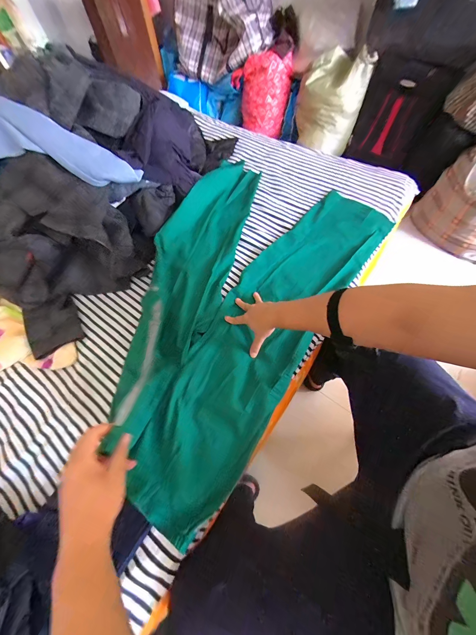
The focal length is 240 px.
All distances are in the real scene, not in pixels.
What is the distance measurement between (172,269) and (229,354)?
28.8cm

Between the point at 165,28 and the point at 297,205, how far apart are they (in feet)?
5.298

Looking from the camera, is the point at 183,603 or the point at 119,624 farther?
the point at 183,603

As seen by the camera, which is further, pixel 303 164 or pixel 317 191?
pixel 303 164

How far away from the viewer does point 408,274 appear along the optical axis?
4.553ft

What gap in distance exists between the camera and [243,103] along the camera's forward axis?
4.743ft

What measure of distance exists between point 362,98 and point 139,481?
1899 mm

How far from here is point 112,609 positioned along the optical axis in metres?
0.232

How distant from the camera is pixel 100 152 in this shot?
0.602m

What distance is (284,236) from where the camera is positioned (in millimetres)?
743

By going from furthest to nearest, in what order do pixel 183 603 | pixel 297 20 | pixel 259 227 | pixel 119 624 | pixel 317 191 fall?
pixel 297 20 > pixel 317 191 > pixel 259 227 > pixel 183 603 > pixel 119 624

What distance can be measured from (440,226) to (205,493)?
1497 millimetres

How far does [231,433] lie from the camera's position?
1.668 ft

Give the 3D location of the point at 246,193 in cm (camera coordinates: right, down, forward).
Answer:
(3.0, -42.0, 80.9)

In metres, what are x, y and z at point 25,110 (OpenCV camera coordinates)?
(-0.498, -0.483, 0.556)

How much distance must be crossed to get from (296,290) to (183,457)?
0.490 meters

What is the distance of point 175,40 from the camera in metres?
1.427

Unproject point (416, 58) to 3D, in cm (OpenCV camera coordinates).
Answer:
(77.2, -111.8, 102.8)

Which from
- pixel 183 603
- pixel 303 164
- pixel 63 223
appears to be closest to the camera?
pixel 183 603

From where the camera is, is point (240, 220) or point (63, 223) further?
point (240, 220)

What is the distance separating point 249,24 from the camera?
117.4 cm

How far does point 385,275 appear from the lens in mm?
1449

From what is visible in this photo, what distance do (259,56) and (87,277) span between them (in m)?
1.464
